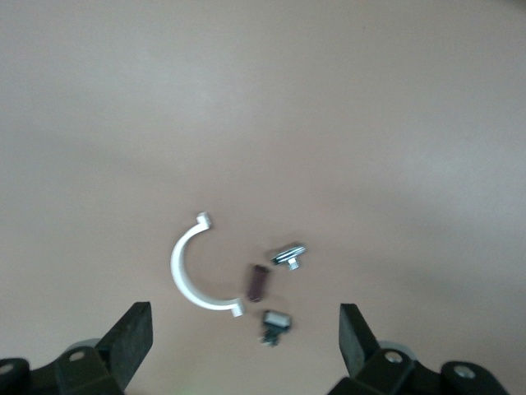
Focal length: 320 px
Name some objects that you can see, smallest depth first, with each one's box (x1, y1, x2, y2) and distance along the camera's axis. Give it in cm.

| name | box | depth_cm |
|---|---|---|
| silver metal T-shaped part | [270, 243, 307, 271] | 55.6 |
| dark brown cylinder | [247, 265, 270, 302] | 56.9 |
| black and silver connector | [261, 310, 292, 346] | 57.1 |
| white curved handle | [171, 212, 244, 317] | 58.3 |

